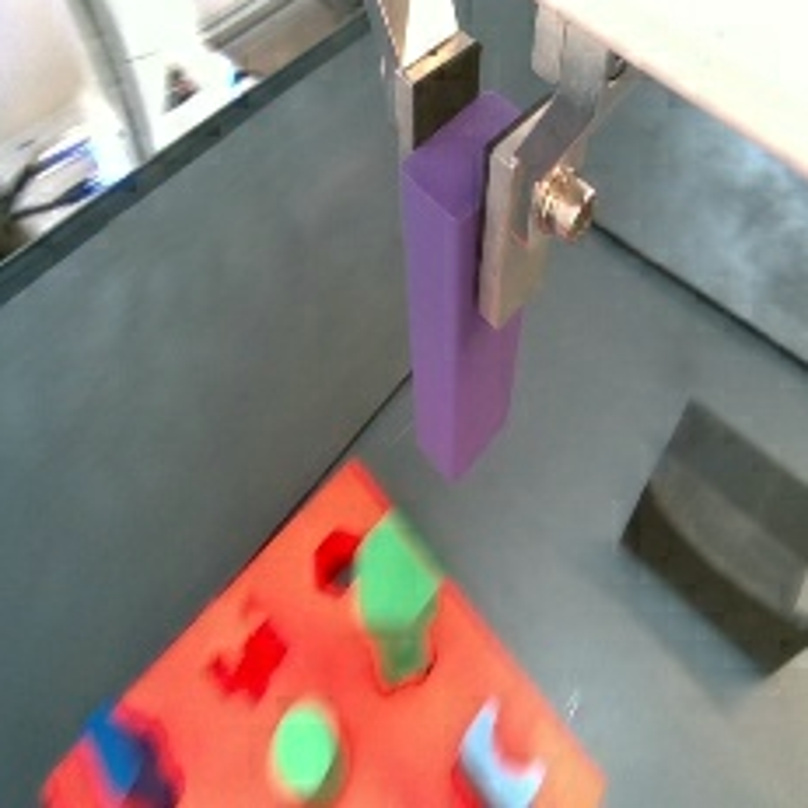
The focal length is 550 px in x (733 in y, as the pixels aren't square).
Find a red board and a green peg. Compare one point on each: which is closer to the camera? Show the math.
Red board: pixel (215, 704), depth: about 33.5 cm
Green peg: pixel (400, 585), depth: about 26.4 cm
Compare the depths: 26.4 < 33.5
Answer: green peg
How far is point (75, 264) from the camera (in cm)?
35.7
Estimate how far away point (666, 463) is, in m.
0.457
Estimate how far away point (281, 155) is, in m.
0.436
